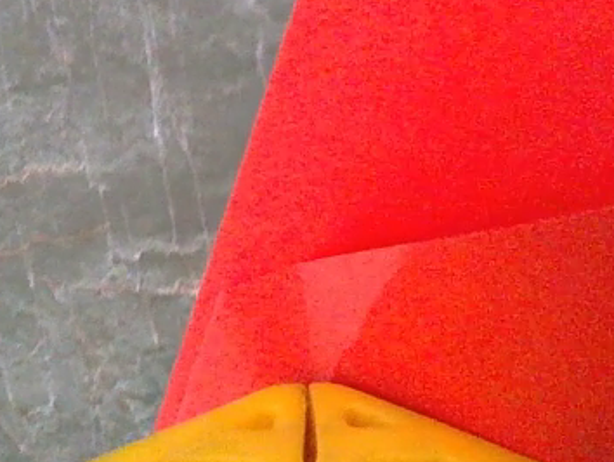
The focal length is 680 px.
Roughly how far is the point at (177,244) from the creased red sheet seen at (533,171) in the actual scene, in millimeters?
56 mm

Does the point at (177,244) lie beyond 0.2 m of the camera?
no

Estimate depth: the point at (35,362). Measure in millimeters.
131 mm

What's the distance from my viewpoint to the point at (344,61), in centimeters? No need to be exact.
8 cm

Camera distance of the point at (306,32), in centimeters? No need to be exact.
8 cm

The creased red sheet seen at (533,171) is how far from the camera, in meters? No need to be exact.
0.07 m

